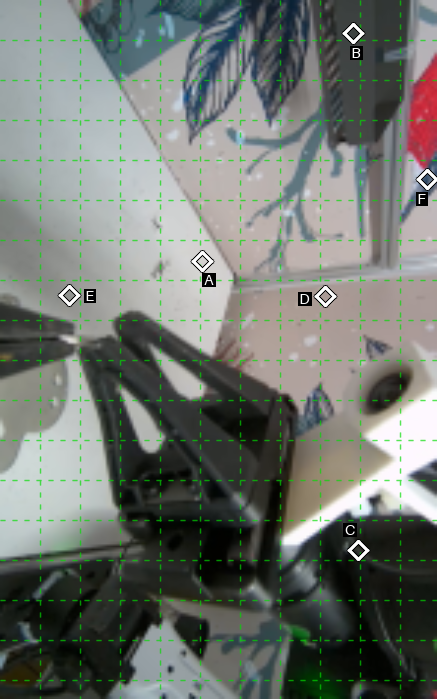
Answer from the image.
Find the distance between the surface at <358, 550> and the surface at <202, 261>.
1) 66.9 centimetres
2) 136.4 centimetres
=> 1
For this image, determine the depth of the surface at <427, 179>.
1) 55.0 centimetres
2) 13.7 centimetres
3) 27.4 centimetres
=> 1
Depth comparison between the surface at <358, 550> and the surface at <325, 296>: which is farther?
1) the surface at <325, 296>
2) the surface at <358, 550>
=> 1
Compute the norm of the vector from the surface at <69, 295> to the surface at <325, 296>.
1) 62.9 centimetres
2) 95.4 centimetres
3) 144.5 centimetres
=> 1
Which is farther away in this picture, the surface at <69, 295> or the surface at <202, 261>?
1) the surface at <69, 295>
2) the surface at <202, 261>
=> 2
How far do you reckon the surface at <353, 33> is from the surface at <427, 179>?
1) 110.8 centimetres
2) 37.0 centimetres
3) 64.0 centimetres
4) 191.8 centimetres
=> 2
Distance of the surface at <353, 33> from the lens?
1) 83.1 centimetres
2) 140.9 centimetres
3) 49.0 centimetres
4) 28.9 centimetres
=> 4
